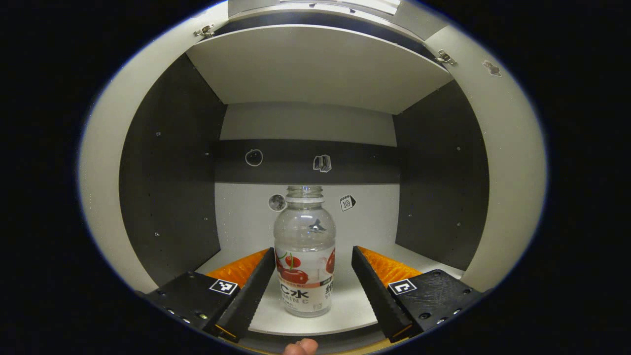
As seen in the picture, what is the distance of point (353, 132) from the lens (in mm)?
373

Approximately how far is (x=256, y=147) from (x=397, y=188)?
1.247 ft

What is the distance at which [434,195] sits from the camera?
263mm

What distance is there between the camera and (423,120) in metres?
0.27

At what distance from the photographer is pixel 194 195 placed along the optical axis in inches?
9.31

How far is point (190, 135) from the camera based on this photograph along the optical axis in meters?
0.20

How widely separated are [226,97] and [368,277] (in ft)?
1.49

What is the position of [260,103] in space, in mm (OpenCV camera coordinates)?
(-138, -220, 339)

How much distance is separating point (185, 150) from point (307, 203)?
23.7 cm

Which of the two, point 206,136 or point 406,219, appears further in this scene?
point 406,219

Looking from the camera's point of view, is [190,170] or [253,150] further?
[253,150]

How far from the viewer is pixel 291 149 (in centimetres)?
35.0

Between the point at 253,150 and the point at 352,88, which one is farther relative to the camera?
the point at 253,150

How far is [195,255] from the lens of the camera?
20.2 centimetres

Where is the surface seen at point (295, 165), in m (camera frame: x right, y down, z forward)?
(-0.043, -0.038, 0.351)

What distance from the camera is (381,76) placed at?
0.722 feet

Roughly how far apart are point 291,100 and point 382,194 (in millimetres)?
356

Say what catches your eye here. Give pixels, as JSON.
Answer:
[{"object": "white cabinet shelf", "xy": [355, 301]}]
